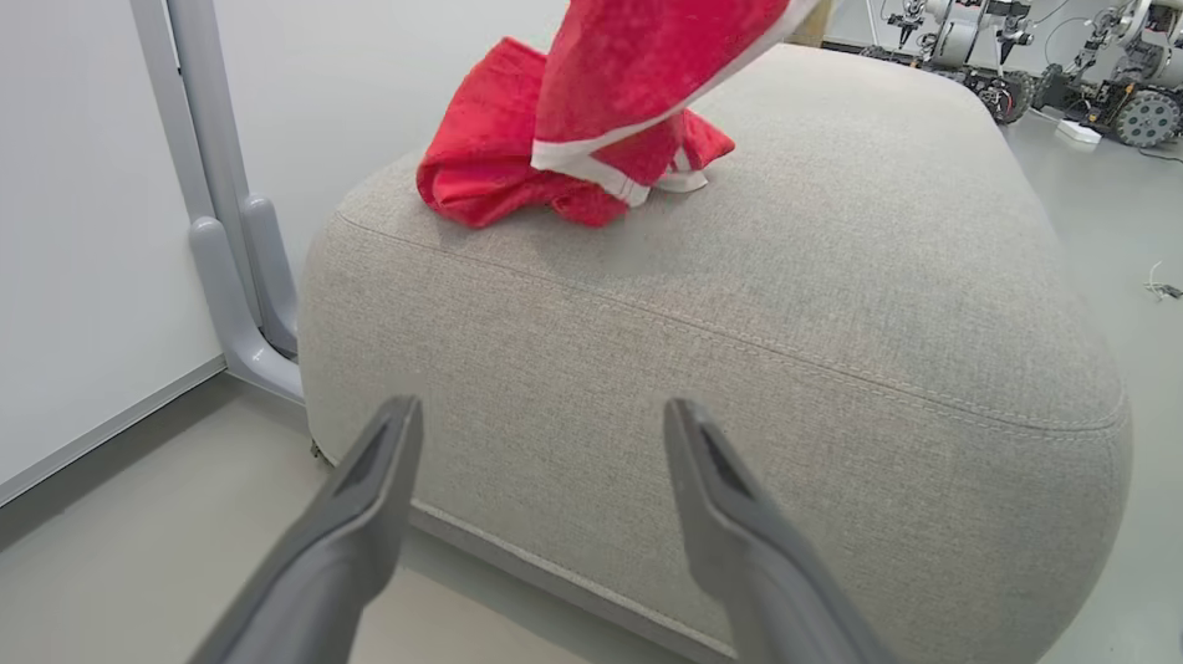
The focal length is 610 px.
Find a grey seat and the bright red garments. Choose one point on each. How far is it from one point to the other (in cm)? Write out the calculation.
Grey seat: at (786, 330), depth ≈ 32.9 cm
Bright red garments: at (587, 118), depth ≈ 29.9 cm
Difference in the image plane ≈ 15.1 cm
Depth difference = 32.9 - 29.9 = 3.0 cm
Straight-line distance = sqrt(difference in the image plane^2 + depth difference^2) = sqrt(15.1^2 + 3.0^2) = 15.4 cm
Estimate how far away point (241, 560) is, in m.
0.57
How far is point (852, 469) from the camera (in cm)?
31.4
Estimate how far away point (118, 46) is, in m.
0.49
